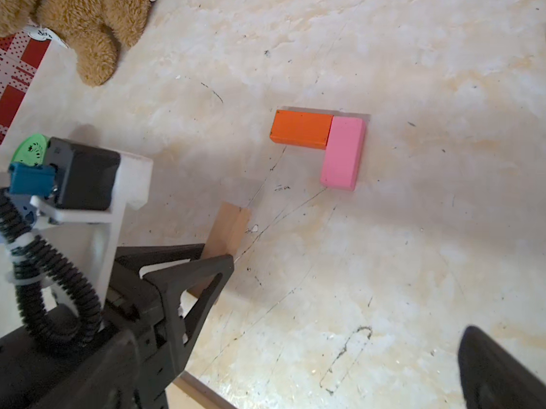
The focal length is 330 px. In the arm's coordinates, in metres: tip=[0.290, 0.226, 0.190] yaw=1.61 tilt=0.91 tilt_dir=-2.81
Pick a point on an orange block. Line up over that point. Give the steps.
Orange block: at (302, 129)
Going straight down, the gripper lands at: (375, 330)
Error right in the image ≈ -0.050 m
Error up in the image ≈ 0.162 m
Image right, in the arm's axes = (cos(yaw), sin(yaw)) = (cos(1.61), sin(1.61)) = (-0.039, 0.999)
Image up, in the arm's axes = (-sin(yaw), cos(yaw)) = (-0.999, -0.039)
Move = error right × image right + error up × image up = -0.050 × (-0.039, 0.999) + 0.162 × (-0.999, -0.039) = (-0.160, -0.056) m
Target = tip + move = (0.290, 0.226) + (-0.160, -0.056) = (0.130, 0.170) m
Distance to move = √((-0.160)² + (-0.056)²) = 0.170 m
Lined up before the move (within 0.02 m)? 0.170 ≥ 0.02, so no
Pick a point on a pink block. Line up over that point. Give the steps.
Pink block: at (347, 129)
Going straight down, the gripper lands at: (375, 330)
Error right in the image ≈ -0.007 m
Error up in the image ≈ 0.153 m
Image right, in the arm's axes = (cos(yaw), sin(yaw)) = (cos(1.61), sin(1.61)) = (-0.039, 0.999)
Image up, in the arm's axes = (-sin(yaw), cos(yaw)) = (-0.999, -0.039)
Move = error right × image right + error up × image up = -0.007 × (-0.039, 0.999) + 0.153 × (-0.999, -0.039) = (-0.153, -0.013) m
Target = tip + move = (0.290, 0.226) + (-0.153, -0.013) = (0.137, 0.213) m
Distance to move = √((-0.153)² + (-0.013)²) = 0.154 m
Lined up before the move (within 0.02 m)? 0.154 ≥ 0.02, so no
